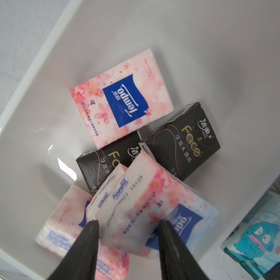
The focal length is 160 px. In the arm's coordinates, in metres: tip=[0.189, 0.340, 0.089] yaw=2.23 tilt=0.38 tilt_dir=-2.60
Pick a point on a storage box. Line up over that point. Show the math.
Storage box: pixel (15, 136)
Where the gripper would land: (130, 229)
Offset right in the image ≈ -0.082 m
Offset up in the image ≈ 0.051 m
Image right, in the arm's axes = (cos(yaw), sin(yaw)) = (cos(2.23), sin(2.23)) = (-0.612, 0.790)
Image up, in the arm's axes = (-sin(yaw), cos(yaw)) = (-0.790, -0.612)
Move = offset right * image right + offset up * image up = -0.082 * (-0.612, 0.790) + 0.051 * (-0.790, -0.612) = (0.010, -0.096) m
New position = tip + move = (0.189, 0.340) + (0.010, -0.096) = (0.199, 0.244) m
Length of the move = sqrt(0.010^2 + (-0.096)^2) = 0.097 m
Already lined up (within 0.02 m)? 0.097 >= 0.02, so no
